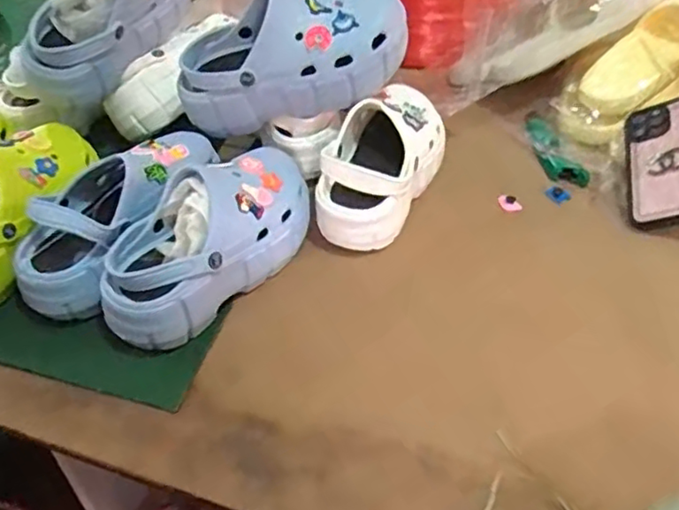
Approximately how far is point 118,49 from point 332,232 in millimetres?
325

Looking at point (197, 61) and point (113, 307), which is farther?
point (197, 61)

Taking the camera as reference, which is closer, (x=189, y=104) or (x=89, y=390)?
(x=89, y=390)

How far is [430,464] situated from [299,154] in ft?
1.215

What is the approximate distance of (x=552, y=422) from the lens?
52.4 centimetres

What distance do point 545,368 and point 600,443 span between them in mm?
70

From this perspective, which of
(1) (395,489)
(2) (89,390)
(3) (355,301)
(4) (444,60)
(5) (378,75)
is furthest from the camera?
(4) (444,60)

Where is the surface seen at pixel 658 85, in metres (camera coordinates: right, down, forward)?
(0.368, -0.197, 0.766)

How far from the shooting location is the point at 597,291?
2.142 feet

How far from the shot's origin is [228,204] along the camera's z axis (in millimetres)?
586

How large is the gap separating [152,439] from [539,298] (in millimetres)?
408

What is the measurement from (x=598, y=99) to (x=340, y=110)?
0.327 metres

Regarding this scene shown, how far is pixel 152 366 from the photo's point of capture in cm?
56.9

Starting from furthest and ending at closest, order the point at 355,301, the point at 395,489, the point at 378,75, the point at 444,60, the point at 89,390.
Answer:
the point at 444,60 > the point at 378,75 > the point at 355,301 > the point at 89,390 > the point at 395,489

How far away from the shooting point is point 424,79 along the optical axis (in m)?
0.889

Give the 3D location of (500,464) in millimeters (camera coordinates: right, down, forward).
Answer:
(126, 166, 502)

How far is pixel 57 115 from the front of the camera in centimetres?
69.3

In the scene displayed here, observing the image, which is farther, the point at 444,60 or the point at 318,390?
the point at 444,60

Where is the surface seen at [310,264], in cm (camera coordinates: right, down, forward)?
(-3.1, 1.0, 64.9)

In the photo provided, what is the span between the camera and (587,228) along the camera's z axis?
27.80 inches

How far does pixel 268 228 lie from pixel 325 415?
0.630 ft

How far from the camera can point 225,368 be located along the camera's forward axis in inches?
22.14

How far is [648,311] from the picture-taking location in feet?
1.959
